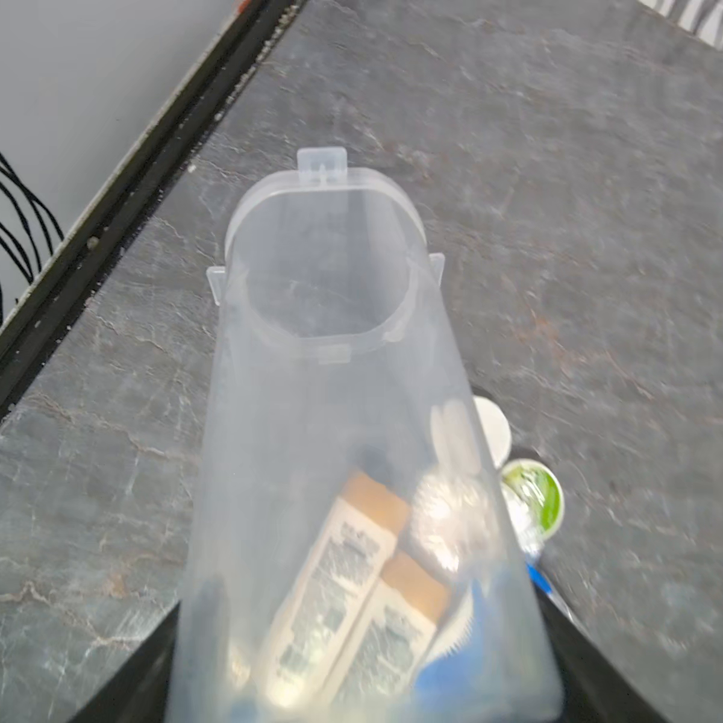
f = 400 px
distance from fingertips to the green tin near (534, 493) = 0.19 meters
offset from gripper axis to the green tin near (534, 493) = right: 0.11 meters / down: 0.09 meters
